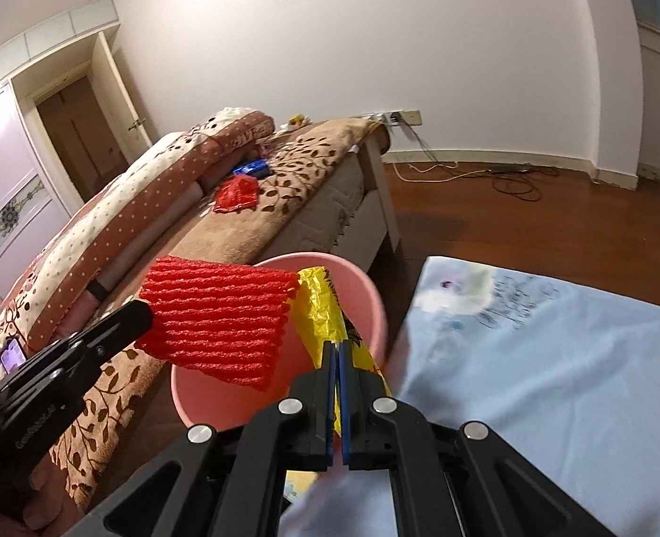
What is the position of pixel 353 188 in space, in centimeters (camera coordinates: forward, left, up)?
(77.9, -6.3, 21.9)

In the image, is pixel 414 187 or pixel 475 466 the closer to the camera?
pixel 475 466

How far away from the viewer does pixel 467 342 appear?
22.2 cm

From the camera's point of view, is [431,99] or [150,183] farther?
[431,99]

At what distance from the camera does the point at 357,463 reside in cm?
6.4

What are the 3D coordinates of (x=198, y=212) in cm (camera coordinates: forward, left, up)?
(58.8, 28.9, 12.5)

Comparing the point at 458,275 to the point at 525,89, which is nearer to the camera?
the point at 458,275

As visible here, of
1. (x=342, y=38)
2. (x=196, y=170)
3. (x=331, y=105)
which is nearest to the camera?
(x=196, y=170)

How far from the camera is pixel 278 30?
4.237ft

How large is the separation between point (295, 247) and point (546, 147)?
1467mm

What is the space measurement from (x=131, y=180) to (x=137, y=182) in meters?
0.025

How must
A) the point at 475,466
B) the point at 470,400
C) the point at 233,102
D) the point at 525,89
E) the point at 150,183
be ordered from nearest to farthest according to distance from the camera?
1. the point at 475,466
2. the point at 470,400
3. the point at 150,183
4. the point at 525,89
5. the point at 233,102

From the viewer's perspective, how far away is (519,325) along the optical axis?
0.702 feet

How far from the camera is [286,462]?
0.206ft

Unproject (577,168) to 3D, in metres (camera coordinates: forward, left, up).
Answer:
(1.077, -1.332, 0.556)

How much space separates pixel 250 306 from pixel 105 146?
11.780 feet

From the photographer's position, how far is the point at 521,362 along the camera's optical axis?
191mm

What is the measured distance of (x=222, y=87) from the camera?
1738 millimetres

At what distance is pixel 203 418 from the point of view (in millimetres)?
239

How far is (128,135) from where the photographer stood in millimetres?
2132

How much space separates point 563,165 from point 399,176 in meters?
0.959

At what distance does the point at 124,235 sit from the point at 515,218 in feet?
4.278

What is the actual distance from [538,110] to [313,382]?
1.643m
